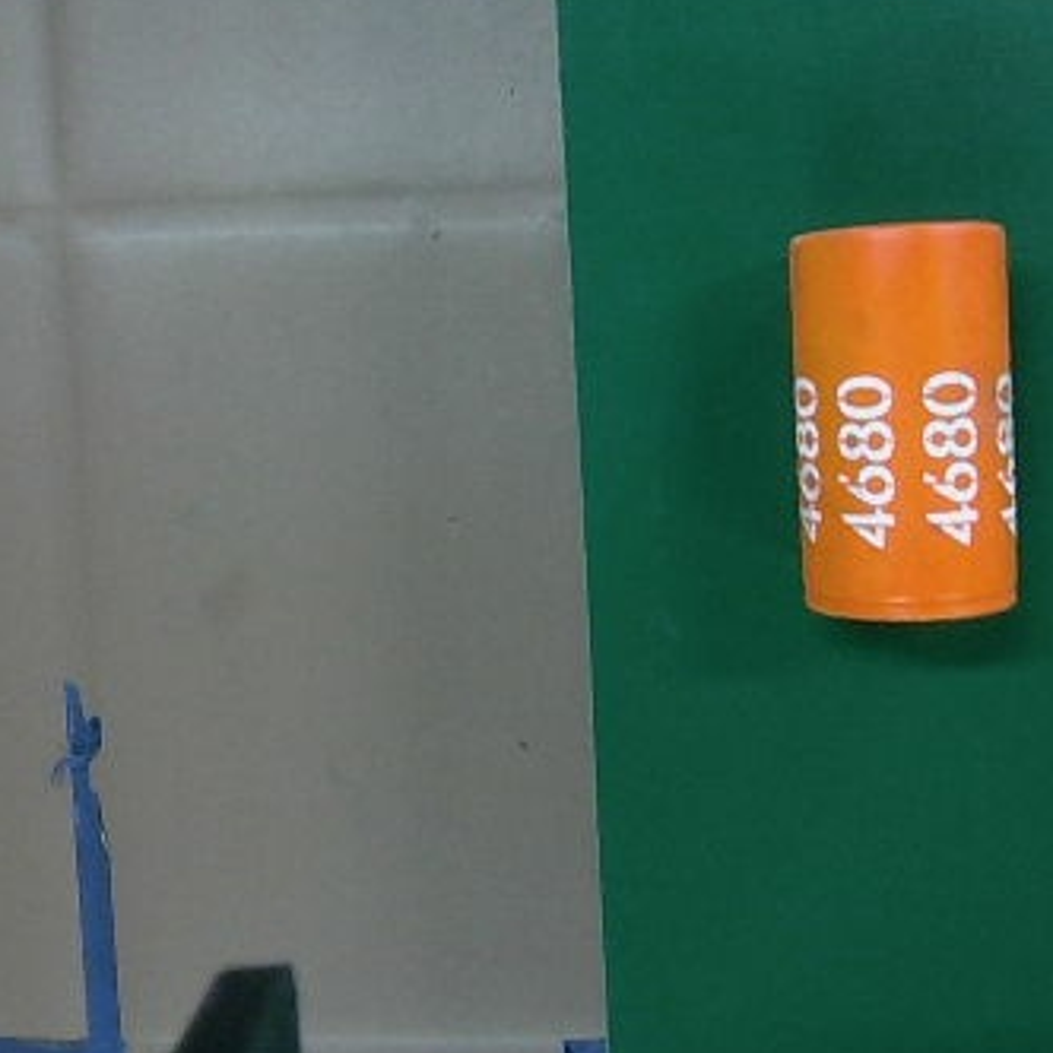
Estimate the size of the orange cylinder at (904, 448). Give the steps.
Physical span ≈ 8.4 cm
Edge pixels: (895, 226), (911, 619)
Span in pixels = √((911 - 895)² + (619 - 226)²) = 393 px
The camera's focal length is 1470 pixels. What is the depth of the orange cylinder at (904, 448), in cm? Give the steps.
Depth = focal length · physical span / span in pixels = 1470 · 8.4 / 393 = 31.4 cm
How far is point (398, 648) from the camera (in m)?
0.420
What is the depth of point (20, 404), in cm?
42.2
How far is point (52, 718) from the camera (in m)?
0.430
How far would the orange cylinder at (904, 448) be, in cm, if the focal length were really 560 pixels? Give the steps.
Depth = focal length · physical span / span in pixels = 560 · 8.4 / 393 = 12.0 cm
